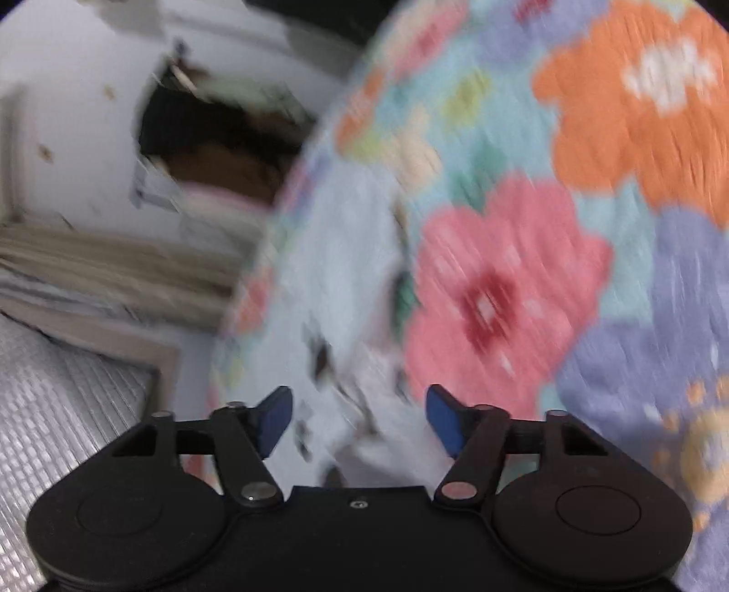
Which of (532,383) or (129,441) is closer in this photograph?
(129,441)

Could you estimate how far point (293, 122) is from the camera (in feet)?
3.060

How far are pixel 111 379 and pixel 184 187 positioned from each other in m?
0.934

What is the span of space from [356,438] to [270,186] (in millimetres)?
1040

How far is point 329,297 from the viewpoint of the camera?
1.183ft

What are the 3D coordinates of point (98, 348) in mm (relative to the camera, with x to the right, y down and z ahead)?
(-1274, 151, 1319)

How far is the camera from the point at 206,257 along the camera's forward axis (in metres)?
1.625

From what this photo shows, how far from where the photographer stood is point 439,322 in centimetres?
19.9

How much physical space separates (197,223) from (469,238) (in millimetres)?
1605

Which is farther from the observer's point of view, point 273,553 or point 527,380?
point 527,380

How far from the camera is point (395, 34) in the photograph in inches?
18.47

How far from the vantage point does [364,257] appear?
31.0 centimetres

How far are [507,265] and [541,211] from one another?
0.034m

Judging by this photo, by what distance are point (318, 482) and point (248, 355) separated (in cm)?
47.3

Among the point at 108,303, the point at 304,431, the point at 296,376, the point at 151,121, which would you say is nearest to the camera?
the point at 304,431

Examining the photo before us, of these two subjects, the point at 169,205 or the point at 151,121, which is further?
the point at 169,205

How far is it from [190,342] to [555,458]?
183.9 cm

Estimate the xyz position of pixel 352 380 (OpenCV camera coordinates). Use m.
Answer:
(-0.004, 0.049, 0.265)

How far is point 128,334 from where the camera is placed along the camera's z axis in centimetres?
146.2

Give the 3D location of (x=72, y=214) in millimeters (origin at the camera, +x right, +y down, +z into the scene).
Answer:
(-1506, -545, 1266)

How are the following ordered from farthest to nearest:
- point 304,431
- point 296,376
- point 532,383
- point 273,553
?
point 296,376
point 304,431
point 532,383
point 273,553

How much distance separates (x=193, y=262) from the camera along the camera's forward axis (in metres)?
1.551

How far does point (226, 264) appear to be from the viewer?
1641 mm
